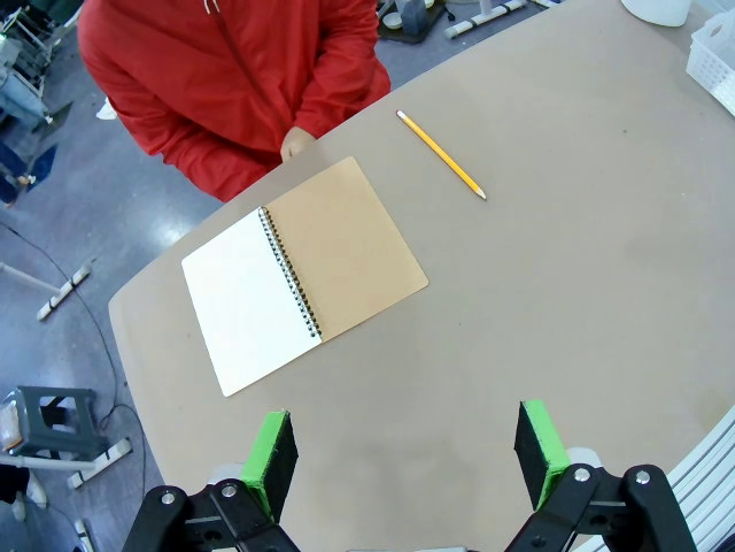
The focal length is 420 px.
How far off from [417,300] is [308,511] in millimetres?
265

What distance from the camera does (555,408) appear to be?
1.239ft

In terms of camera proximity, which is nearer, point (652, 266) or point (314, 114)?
point (652, 266)

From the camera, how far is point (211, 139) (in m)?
0.61

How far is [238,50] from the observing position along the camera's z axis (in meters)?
0.49

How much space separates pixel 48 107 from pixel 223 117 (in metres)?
3.81

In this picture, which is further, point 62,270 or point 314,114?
point 62,270

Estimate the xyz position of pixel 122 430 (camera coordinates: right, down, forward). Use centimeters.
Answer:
(-107.3, 65.8, 152.7)

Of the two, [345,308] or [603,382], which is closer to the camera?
[603,382]

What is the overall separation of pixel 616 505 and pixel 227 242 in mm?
540

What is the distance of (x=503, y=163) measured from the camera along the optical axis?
47.7 centimetres

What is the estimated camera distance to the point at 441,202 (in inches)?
19.01

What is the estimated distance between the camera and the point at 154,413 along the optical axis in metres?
0.50

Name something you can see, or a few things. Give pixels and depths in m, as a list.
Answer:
- grey painted floor (69,148): 2.377 m

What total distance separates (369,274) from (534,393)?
0.23m

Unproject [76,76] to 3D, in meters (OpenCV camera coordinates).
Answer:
(-2.672, -1.885, 2.822)

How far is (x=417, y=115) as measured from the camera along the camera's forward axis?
1.752 feet

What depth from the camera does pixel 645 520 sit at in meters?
0.07
